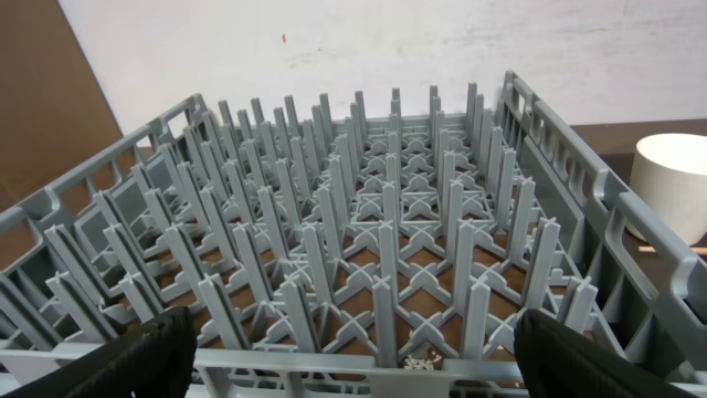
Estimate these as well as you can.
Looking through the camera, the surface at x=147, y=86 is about 0.616 m away.
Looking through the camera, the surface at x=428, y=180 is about 0.452 m away.
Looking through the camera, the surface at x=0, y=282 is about 0.253 m away.
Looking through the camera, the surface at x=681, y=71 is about 0.514 m away.
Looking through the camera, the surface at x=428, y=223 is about 0.373 m away.
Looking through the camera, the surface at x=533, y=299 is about 0.262 m away.
